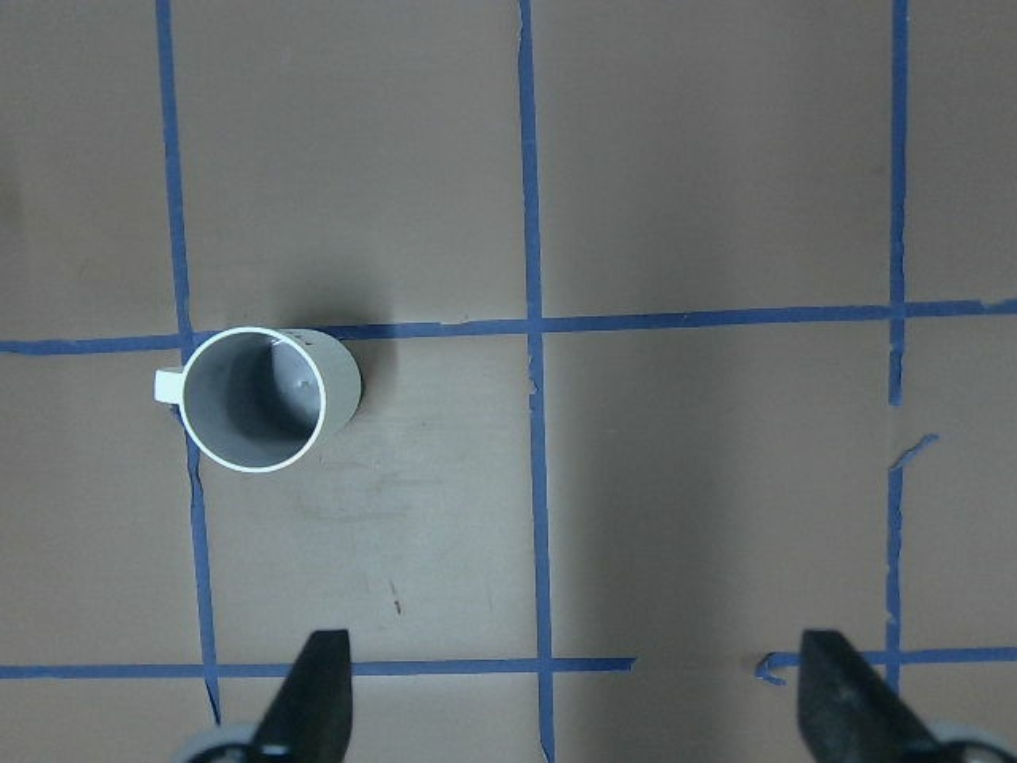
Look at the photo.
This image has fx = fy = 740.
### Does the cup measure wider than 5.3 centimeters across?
yes

